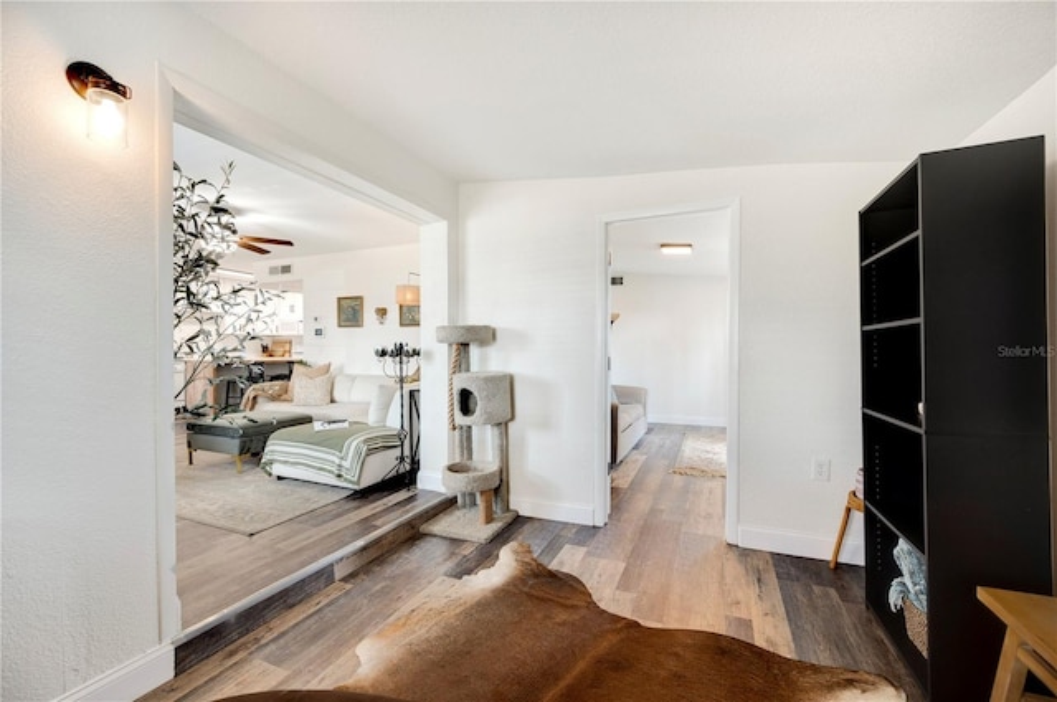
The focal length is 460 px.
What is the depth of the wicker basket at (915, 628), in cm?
161.9
